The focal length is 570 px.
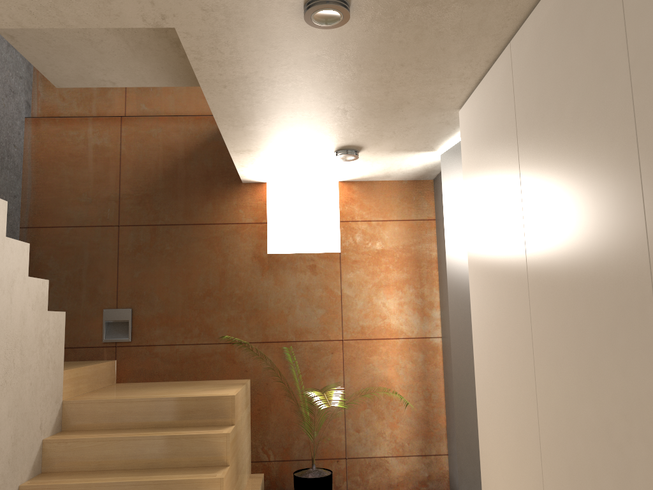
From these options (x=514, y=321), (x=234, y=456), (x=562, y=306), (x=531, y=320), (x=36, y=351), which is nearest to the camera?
(x=562, y=306)

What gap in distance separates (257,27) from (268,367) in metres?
2.93

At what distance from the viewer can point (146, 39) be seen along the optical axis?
2919mm

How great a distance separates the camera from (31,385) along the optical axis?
3074 mm

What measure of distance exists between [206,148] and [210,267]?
1004 mm

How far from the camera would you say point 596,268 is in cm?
173

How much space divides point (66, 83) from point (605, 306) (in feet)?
10.4

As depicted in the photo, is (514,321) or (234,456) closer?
(514,321)

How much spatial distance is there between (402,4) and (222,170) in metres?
2.86

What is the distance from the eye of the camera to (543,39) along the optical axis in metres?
2.06

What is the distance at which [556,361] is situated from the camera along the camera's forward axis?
2.01m

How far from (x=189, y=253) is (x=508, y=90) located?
2990mm

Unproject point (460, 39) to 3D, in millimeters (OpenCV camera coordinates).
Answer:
(564, -869, 2389)

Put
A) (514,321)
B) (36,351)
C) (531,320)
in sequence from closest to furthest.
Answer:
(531,320), (514,321), (36,351)

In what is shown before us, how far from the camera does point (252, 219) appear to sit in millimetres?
4670

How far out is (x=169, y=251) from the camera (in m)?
4.61

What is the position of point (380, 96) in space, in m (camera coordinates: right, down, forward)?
(0.28, -0.78, 2.97)

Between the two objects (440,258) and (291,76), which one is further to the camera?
(440,258)

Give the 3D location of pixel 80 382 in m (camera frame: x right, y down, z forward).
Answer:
(-1.63, 0.91, 3.75)

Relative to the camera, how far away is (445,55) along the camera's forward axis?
2.53 m

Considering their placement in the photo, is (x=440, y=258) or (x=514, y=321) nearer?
(x=514, y=321)

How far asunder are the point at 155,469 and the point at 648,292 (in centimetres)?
273

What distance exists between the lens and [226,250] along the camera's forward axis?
4626 mm
